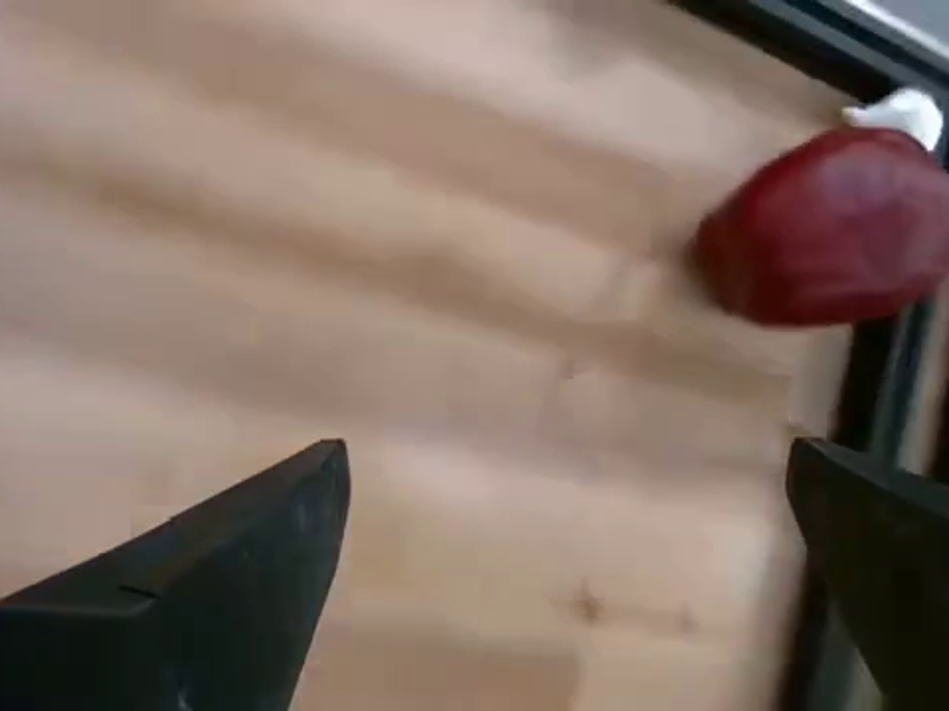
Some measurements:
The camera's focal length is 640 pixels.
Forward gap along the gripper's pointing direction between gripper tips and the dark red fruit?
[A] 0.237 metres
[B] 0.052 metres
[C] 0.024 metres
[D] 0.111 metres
D
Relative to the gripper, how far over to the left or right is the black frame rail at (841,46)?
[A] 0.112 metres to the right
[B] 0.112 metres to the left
A
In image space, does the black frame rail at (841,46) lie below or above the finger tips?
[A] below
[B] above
B
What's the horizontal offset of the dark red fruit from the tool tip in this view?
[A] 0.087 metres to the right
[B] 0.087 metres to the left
A
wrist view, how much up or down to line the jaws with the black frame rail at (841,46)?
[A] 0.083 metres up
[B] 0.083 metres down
A
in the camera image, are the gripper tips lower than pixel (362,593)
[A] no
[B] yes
A
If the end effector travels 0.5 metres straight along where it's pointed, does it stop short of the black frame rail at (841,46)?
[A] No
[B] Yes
A
